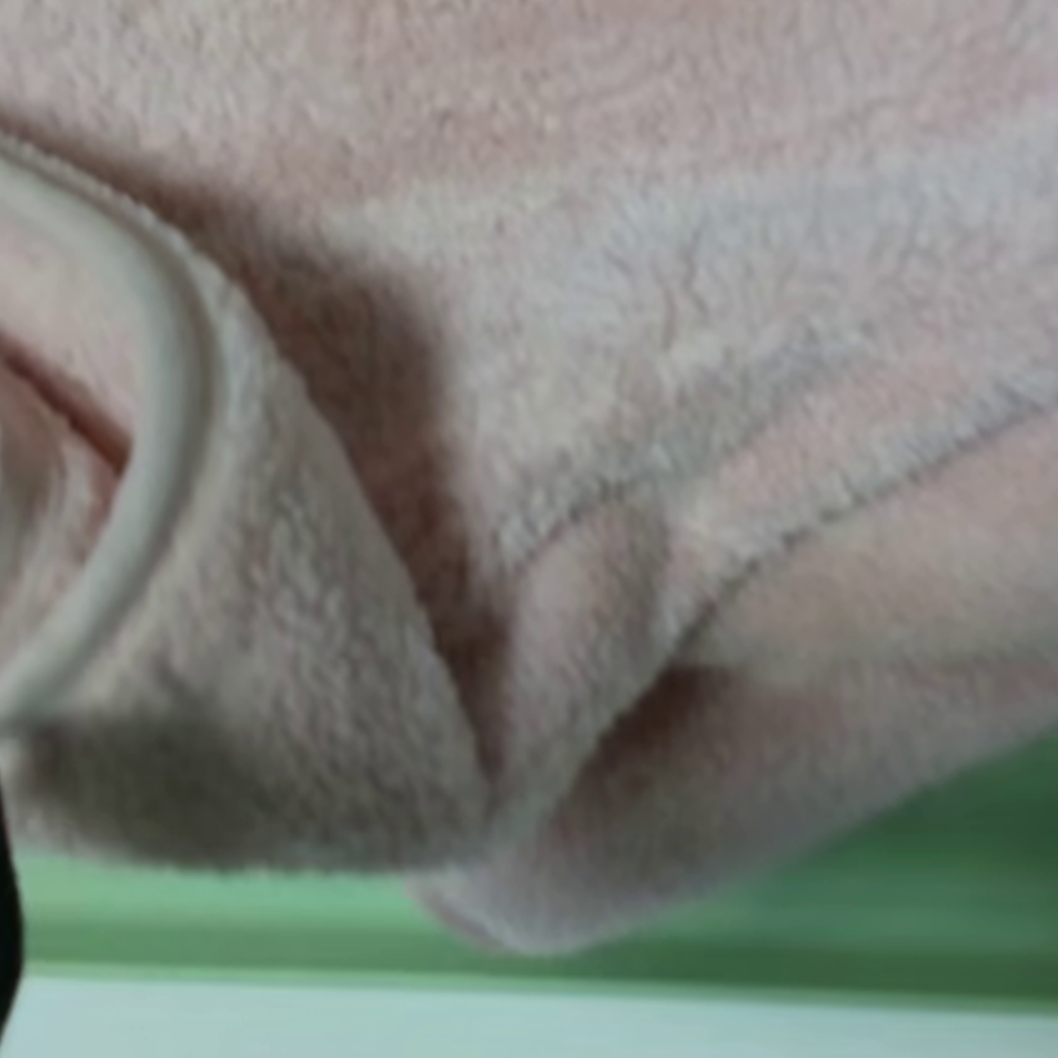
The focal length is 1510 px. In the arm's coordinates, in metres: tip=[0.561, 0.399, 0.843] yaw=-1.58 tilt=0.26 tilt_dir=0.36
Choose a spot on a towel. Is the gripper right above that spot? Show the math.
Towel: pixel (505, 385)
Going straight down, the gripper lands at: (646, 655)
Error right in the picture ~ -0.016 m
Error up in the picture ~ 0.031 m
Picture right, in the arm's axes = (cos(yaw), sin(yaw)) = (cos(-1.58), sin(-1.58)) = (-0.009, -1.000)
Picture up, in the arm's axes = (-sin(yaw), cos(yaw)) = (1.000, -0.009)
Move = error right * picture right + error up * picture up = -0.016 * (-0.009, -1.000) + 0.031 * (1.000, -0.009) = (0.031, 0.016) m
Goal = tip + move = (0.561, 0.399) + (0.031, 0.016) = (0.592, 0.415) m
Length of the move = sqrt(0.031**2 + 0.016**2) = 0.035 m
Lined up (within 0.02 m)? 0.035 >= 0.02, so no
